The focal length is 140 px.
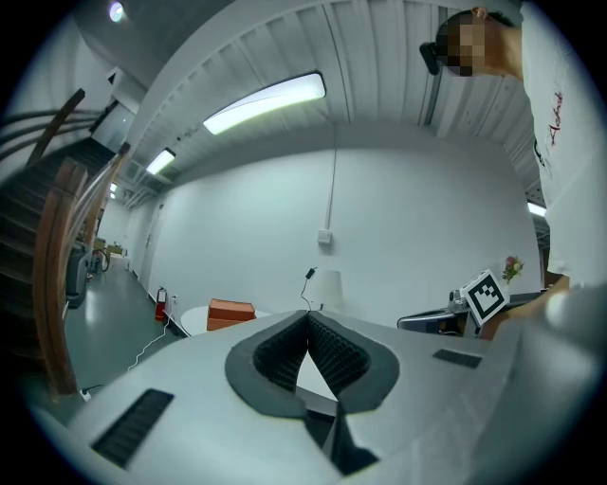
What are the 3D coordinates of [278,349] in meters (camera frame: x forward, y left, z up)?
(0.070, 0.015, -0.062)

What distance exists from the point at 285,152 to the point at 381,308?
1610 mm

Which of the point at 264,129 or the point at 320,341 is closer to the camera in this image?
the point at 320,341

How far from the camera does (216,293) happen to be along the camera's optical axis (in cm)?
115.9

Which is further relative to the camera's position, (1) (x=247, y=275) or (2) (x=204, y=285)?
(2) (x=204, y=285)

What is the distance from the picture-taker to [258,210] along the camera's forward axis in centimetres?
125.0

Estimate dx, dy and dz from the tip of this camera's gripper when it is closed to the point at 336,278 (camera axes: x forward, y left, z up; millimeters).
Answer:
(605, -152, -146)

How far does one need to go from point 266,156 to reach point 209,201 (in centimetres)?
92.0

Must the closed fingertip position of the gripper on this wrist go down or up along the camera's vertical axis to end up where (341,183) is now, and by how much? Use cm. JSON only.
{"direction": "up", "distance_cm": 50.4}

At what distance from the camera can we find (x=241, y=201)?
4.486 feet

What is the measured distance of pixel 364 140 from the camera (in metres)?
1.111

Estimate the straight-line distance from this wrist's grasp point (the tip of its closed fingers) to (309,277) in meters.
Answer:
0.682

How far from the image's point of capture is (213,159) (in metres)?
1.918

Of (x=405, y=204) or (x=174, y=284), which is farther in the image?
(x=174, y=284)

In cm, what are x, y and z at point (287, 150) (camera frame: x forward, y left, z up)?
(137.3, 18.4, 96.6)

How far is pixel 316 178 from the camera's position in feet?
3.765

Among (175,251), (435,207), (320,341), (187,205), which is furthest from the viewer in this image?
(187,205)

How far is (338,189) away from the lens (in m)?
1.056

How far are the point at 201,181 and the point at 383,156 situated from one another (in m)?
2.419

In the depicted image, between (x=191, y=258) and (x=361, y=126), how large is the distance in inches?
93.49

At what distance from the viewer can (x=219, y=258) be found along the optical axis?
126.0 centimetres

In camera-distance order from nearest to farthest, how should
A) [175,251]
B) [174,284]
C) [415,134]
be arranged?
1. [415,134]
2. [174,284]
3. [175,251]

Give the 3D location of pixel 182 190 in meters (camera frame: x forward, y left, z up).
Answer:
(2.053, 2.220, 0.902)

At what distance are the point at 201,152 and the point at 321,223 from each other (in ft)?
7.836

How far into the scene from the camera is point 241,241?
47.97 inches

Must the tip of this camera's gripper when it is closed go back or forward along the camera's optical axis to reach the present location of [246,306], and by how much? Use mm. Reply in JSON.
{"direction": "forward", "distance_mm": 660}

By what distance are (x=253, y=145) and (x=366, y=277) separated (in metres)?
1.986
